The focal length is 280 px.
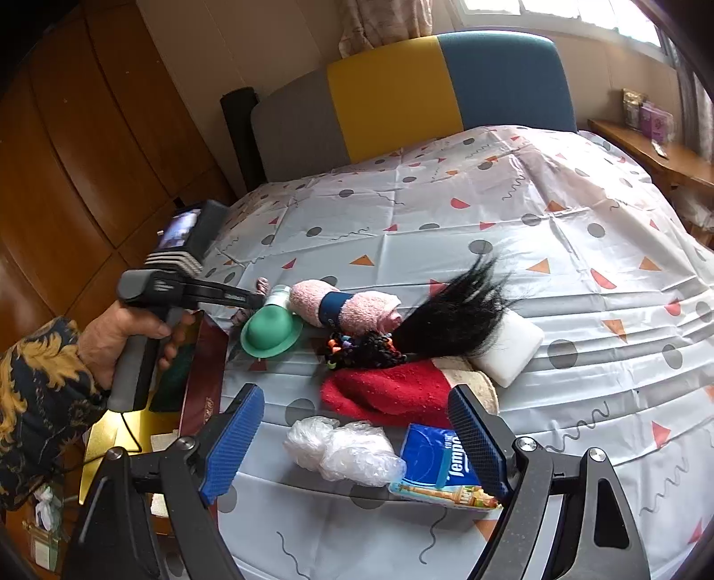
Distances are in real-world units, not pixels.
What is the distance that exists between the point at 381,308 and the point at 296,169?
857 millimetres

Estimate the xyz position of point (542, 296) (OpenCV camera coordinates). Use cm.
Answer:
(18.7, -1.5, 22.8)

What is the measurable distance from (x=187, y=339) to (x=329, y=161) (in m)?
0.762

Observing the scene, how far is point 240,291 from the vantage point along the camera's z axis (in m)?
0.244

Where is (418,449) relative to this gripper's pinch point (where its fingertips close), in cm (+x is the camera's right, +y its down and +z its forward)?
(4.1, 5.4, 3.1)

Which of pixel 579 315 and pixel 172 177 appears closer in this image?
pixel 579 315

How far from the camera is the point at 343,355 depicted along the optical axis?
0.759ft

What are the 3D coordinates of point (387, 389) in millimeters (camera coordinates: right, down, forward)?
(23, 55, 189)

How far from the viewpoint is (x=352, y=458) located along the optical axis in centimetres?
14.9

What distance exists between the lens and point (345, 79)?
2.068 ft

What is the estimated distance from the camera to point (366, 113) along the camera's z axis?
0.683m

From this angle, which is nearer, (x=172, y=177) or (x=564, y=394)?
(x=564, y=394)

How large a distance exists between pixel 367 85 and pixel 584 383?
2.918 feet

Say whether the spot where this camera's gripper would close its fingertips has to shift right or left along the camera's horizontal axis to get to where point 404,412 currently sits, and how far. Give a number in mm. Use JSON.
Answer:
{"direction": "right", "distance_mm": 34}

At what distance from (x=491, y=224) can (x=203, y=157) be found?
1488 mm

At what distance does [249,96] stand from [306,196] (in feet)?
2.676

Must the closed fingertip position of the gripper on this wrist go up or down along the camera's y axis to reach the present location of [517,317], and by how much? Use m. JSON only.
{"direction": "up", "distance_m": 0.032}

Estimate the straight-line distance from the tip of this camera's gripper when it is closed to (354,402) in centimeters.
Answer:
8.6

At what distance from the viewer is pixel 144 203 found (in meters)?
0.891

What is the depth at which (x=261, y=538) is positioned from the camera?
15.6 centimetres

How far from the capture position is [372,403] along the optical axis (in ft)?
0.642

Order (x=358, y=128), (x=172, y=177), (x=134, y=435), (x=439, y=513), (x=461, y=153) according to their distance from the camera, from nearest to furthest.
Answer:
(x=439, y=513) → (x=134, y=435) → (x=461, y=153) → (x=358, y=128) → (x=172, y=177)

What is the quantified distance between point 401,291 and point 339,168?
675mm

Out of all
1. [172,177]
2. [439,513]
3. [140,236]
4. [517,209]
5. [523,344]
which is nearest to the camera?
[439,513]

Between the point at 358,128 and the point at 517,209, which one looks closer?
the point at 517,209

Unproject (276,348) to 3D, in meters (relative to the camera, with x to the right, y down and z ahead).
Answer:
(-0.082, 0.038, 0.275)

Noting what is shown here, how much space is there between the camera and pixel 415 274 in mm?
309
